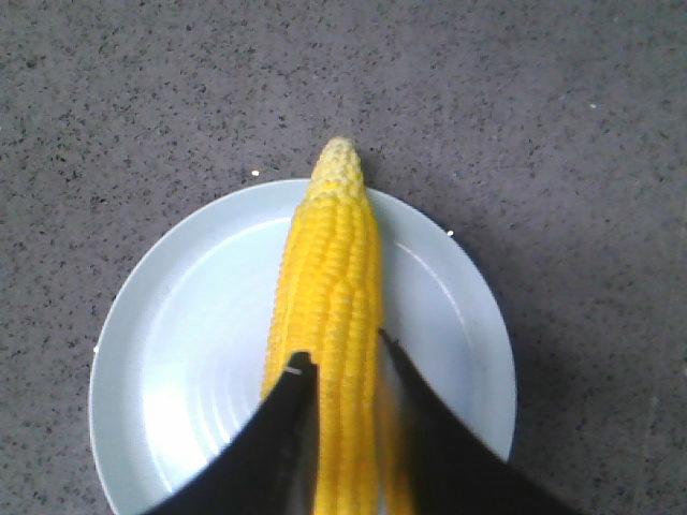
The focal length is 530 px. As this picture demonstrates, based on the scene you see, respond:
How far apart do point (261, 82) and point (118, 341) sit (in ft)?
0.502

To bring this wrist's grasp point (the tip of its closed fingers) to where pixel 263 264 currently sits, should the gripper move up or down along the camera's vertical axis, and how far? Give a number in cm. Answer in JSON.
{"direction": "up", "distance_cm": 2.2}

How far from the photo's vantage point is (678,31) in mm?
282

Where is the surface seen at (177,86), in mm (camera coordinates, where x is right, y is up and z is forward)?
(-89, 87, 293)

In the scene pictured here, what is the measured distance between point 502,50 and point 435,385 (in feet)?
0.588

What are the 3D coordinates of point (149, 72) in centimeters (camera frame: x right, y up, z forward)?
(-10.6, 9.6, 29.6)

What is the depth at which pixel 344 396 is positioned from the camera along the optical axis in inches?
7.68

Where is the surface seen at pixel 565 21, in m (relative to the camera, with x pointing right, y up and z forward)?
(0.121, 0.120, 0.287)

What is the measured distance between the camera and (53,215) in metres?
0.279

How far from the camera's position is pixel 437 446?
76mm

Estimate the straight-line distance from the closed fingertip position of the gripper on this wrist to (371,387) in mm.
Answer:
89

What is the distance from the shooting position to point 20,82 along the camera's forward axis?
29.9 centimetres

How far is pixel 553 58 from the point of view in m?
0.283

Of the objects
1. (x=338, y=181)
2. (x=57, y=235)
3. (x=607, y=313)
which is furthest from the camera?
(x=57, y=235)

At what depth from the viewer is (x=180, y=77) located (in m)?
0.294

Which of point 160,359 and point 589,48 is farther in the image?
point 589,48

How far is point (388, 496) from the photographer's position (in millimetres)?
110

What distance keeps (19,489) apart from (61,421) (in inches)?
1.38

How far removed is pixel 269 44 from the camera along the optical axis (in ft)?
0.969

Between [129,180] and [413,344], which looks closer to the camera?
[413,344]

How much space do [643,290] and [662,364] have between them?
0.034 m

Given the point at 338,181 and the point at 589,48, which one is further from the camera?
the point at 589,48

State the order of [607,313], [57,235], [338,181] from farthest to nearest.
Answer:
[57,235], [607,313], [338,181]

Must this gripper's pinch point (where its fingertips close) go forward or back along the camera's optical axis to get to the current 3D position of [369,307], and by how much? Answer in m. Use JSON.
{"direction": "forward", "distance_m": 0.098}

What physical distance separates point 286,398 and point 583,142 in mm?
237

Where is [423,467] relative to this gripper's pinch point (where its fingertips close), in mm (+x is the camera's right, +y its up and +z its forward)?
(8, 2, -44)

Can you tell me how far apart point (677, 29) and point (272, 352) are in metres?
0.269
